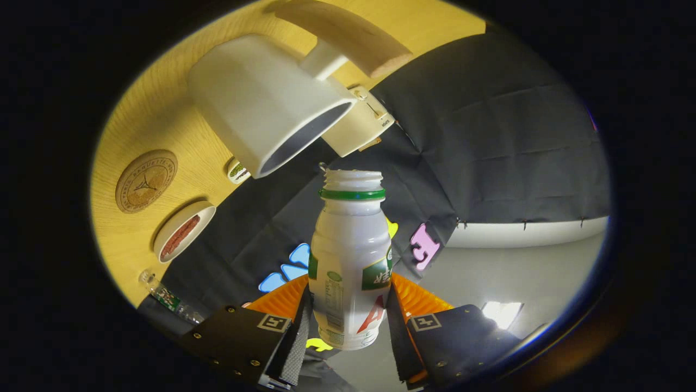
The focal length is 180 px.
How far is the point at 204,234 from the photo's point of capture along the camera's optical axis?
53.6 centimetres

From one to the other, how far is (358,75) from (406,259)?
1201 millimetres

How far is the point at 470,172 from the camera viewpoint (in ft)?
3.604

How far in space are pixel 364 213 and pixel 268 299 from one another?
0.284 ft

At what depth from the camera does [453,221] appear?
1.540m

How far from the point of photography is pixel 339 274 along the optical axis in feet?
0.299

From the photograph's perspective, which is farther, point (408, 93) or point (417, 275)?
point (417, 275)

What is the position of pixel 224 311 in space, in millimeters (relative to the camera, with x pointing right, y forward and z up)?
(-66, 56, -64)

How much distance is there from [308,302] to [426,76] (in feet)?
3.640

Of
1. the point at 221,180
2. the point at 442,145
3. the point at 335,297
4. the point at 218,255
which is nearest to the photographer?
the point at 335,297

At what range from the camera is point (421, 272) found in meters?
1.236

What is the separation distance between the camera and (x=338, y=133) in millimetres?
514

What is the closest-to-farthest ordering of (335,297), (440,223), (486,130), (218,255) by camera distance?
1. (335,297)
2. (218,255)
3. (486,130)
4. (440,223)

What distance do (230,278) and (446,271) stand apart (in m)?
2.401

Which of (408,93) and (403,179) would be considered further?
(403,179)

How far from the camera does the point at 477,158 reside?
96.3cm

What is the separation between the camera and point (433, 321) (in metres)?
0.060

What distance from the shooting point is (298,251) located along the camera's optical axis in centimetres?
75.2

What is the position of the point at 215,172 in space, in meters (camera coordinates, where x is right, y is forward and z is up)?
(-0.257, 0.255, 0.065)

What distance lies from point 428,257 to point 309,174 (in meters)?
1.158

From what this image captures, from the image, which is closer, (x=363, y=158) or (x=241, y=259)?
(x=241, y=259)

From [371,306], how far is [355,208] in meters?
0.075

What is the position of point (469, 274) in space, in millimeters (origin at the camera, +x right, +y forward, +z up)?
(1579, 1851, -1105)
